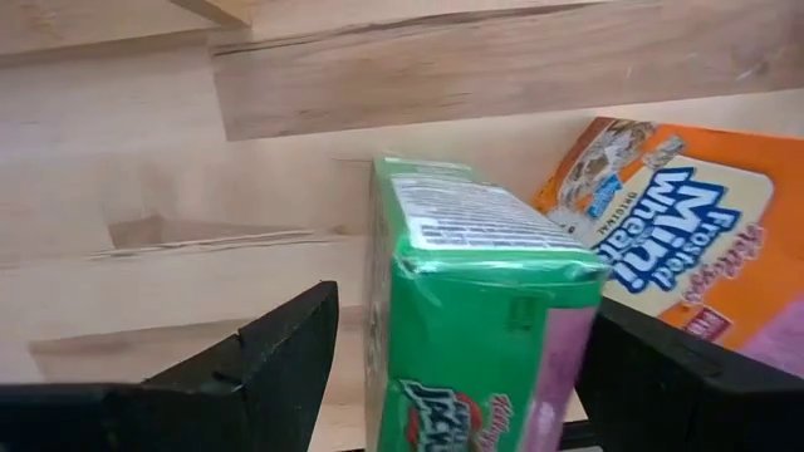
By how much should the gripper move forward to bring its tips level with the orange cereal box seen at (673, 196)? Roughly is fine. Reply in plain English.

Projected onto the approach axis, the distance from the fingertips to the orange cereal box seen at (673, 196) comes to 0.02 m.

Am I, at my fingertips, closer than 0.02 m to the green cereal box seen at (484, 286)?

no

What is the fingertip distance to the blue label seen at (673, 224)? Roughly is fine. Reply in plain English.

Right now, the blue label seen at (673, 224) is 0.07 m from the gripper tips.

In the wrist view, how should the gripper be shifted to sit in line with the orange cereal box seen at (673, 196)? Roughly is fine. Reply in plain English.

The gripper is lined up with the orange cereal box seen at (673, 196) once it moves 0.07 m right and 0.02 m up.

